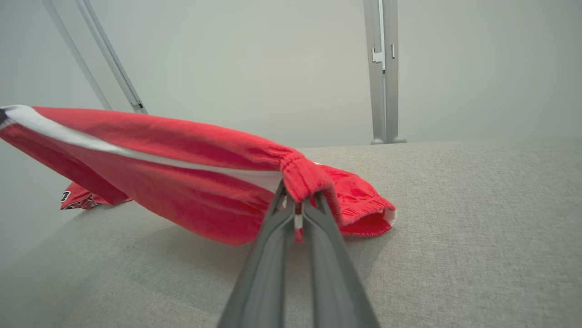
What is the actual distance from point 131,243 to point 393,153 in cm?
43.6

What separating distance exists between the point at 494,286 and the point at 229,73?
801 mm

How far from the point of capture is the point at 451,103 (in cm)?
58.9

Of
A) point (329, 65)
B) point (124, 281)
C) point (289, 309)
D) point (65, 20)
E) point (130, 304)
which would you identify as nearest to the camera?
point (289, 309)

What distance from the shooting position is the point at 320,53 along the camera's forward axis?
628mm

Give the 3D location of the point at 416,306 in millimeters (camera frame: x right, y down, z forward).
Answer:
(99, 112, 172)

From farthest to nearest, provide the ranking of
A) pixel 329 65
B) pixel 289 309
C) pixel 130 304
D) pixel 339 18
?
pixel 329 65
pixel 339 18
pixel 130 304
pixel 289 309

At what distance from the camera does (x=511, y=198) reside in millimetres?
235

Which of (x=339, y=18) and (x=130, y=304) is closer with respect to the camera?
(x=130, y=304)

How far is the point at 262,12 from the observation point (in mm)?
624

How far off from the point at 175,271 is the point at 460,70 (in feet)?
2.37

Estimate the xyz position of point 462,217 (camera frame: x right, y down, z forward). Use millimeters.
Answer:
(178, 56, 229)

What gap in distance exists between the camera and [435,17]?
0.51 metres

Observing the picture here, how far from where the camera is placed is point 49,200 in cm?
68.4

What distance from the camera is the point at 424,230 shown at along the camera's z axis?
22.6cm

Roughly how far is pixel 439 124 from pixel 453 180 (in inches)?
16.81

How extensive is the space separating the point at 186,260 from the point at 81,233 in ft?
0.94

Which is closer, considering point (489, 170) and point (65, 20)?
point (489, 170)

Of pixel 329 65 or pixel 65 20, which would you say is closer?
pixel 329 65

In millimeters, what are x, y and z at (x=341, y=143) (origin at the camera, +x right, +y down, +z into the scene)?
(169, -67, 747)

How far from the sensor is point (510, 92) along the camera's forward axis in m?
0.53

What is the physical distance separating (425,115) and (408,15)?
263mm

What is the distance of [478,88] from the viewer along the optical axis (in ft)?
1.80
